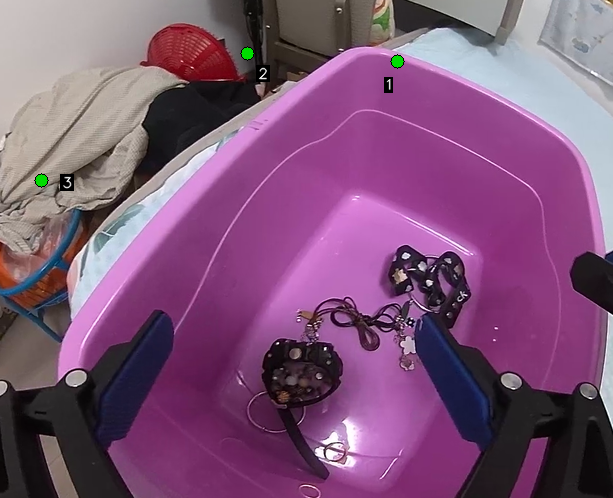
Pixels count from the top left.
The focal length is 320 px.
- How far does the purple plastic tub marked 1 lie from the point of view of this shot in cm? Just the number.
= 24.1
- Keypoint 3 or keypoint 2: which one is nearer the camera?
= keypoint 3
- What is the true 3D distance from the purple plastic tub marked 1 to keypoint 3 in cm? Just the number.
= 78.1
